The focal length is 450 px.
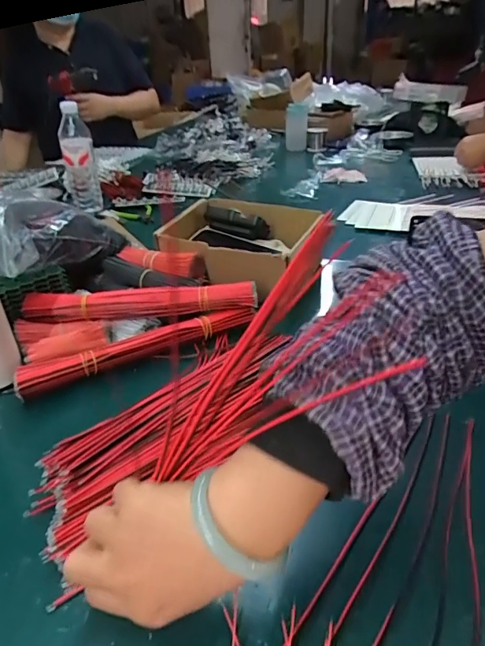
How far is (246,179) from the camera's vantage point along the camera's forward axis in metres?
1.25

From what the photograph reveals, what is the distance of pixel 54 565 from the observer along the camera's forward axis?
338mm

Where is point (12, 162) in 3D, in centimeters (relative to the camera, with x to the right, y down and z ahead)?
(-83.3, -58.3, 162.9)

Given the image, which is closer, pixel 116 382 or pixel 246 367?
pixel 246 367

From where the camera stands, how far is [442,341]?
270 mm

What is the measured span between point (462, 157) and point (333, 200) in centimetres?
31.5

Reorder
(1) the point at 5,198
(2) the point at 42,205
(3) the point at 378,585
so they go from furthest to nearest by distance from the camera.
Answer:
1. (2) the point at 42,205
2. (1) the point at 5,198
3. (3) the point at 378,585

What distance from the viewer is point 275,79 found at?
170.5cm

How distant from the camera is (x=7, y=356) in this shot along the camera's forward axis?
517 millimetres

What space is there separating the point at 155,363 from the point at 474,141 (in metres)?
0.90

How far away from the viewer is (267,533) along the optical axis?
0.25 meters

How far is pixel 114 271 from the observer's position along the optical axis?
0.65 meters

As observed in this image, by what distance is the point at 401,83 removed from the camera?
2.41 m

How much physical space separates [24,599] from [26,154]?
161.7 cm

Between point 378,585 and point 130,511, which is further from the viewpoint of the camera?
point 378,585

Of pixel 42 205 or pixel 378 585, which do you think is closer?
pixel 378 585

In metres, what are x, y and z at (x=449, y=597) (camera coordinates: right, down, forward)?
(0.141, 0.187, 0.305)

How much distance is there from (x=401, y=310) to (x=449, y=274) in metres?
0.04

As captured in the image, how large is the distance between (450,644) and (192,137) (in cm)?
159.6

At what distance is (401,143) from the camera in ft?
4.71

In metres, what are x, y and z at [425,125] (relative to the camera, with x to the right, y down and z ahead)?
(0.600, -0.647, 1.471)

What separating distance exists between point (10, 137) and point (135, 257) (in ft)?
4.00

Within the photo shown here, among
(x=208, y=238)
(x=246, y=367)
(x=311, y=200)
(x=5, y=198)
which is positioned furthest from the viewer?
(x=311, y=200)
